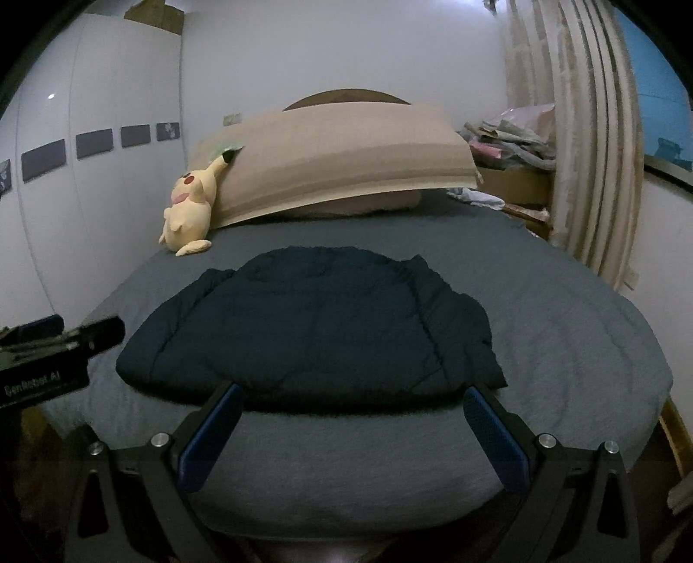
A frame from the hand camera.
depth reading for the yellow plush toy at column 191, row 212: 663 millimetres.
nearest to cam (the dark navy garment at column 312, row 329|the beige cushion at column 329, row 160): The dark navy garment.
the grey bed at column 563, row 338 distance from lens: 309 millimetres.
